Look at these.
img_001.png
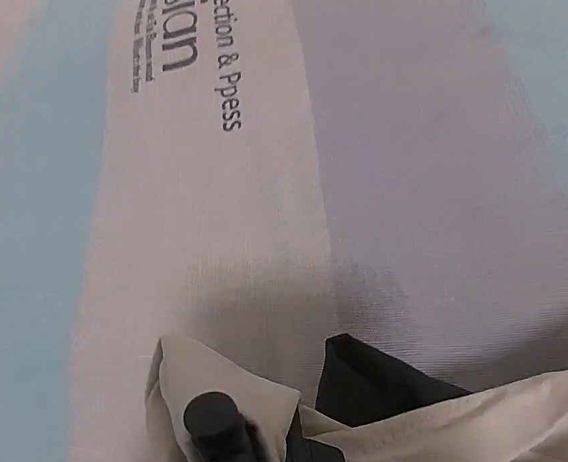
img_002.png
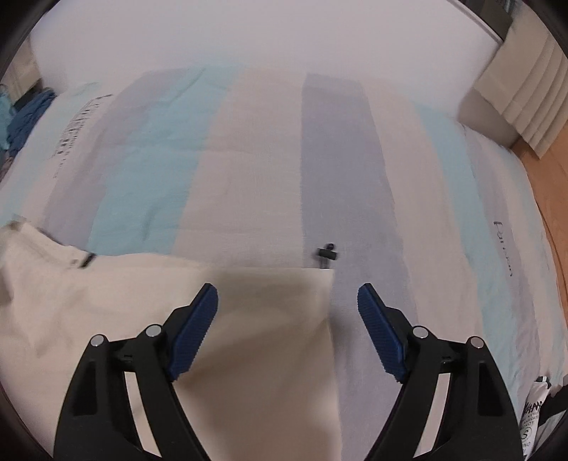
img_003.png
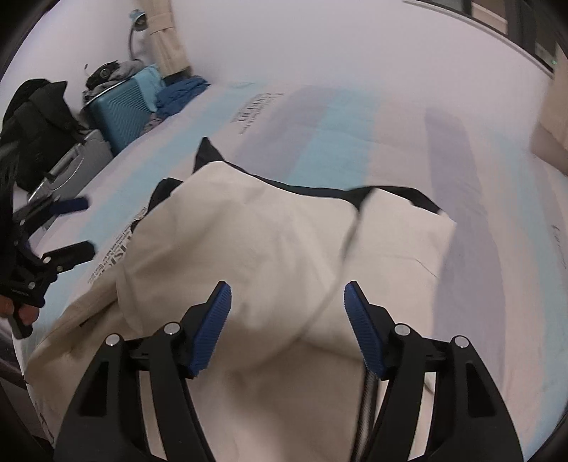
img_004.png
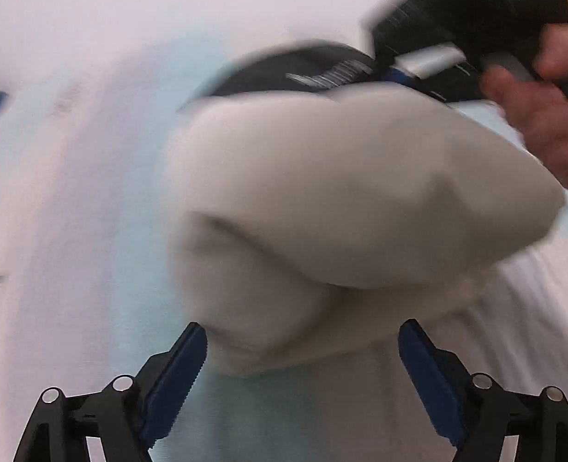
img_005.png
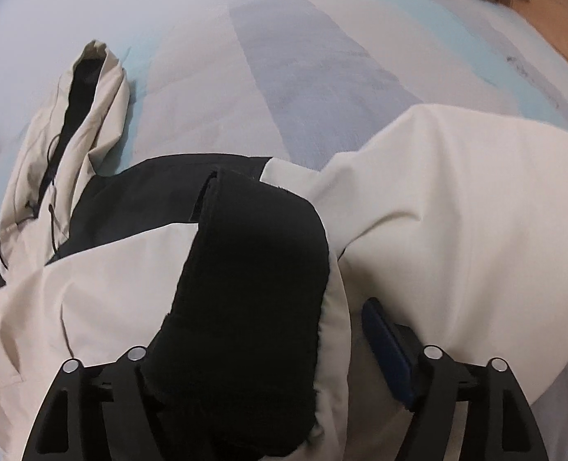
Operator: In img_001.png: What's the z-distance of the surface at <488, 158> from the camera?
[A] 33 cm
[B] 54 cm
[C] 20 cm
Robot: [C] 20 cm
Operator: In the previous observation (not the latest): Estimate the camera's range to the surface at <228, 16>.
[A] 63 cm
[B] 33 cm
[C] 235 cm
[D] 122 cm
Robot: [A] 63 cm
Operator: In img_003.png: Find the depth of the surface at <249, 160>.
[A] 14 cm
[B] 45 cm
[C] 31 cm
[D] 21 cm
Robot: [B] 45 cm
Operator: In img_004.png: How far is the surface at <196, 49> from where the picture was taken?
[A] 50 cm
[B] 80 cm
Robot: [A] 50 cm
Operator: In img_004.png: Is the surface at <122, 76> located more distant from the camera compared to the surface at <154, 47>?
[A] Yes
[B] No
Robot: [B] No
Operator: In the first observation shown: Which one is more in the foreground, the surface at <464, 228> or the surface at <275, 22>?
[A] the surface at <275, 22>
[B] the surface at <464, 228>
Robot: [B] the surface at <464, 228>
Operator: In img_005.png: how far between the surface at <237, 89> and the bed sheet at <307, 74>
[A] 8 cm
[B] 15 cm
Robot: [A] 8 cm
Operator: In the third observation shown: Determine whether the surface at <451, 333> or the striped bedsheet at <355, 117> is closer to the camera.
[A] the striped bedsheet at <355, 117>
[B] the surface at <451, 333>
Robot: [B] the surface at <451, 333>
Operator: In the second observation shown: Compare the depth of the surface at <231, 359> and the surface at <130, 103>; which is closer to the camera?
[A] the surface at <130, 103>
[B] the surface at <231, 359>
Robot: [B] the surface at <231, 359>
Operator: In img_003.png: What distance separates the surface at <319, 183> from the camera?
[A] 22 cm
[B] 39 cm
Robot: [B] 39 cm
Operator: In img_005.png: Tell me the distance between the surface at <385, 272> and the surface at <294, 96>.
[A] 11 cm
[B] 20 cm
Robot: [B] 20 cm
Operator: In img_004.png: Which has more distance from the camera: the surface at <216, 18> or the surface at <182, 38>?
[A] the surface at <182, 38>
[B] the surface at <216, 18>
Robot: [B] the surface at <216, 18>
